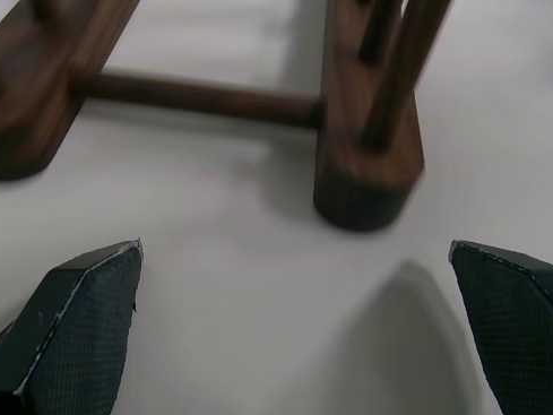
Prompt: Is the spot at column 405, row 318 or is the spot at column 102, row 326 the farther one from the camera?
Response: The spot at column 405, row 318

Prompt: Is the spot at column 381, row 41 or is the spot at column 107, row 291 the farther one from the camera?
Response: The spot at column 381, row 41

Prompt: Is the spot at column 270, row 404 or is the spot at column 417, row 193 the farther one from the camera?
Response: The spot at column 417, row 193

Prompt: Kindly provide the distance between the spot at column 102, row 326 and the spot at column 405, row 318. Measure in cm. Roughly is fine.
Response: Around 6 cm

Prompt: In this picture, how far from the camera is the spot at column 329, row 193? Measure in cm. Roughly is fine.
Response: Around 11 cm

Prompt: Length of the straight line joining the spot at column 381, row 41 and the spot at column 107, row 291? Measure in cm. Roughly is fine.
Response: Around 10 cm

